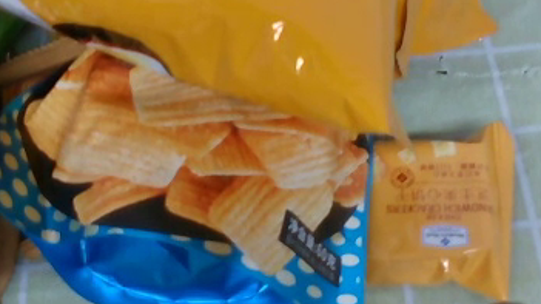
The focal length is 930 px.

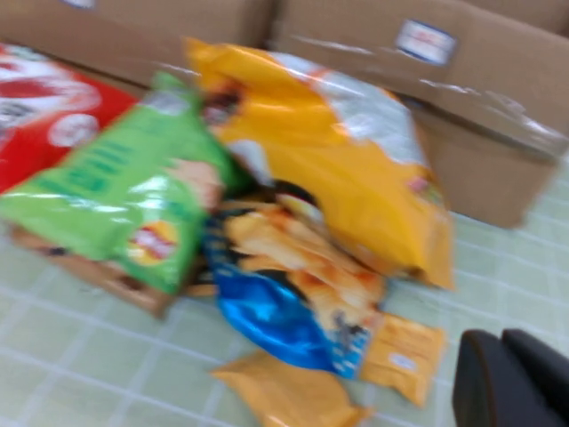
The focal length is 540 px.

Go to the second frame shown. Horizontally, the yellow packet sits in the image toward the right.
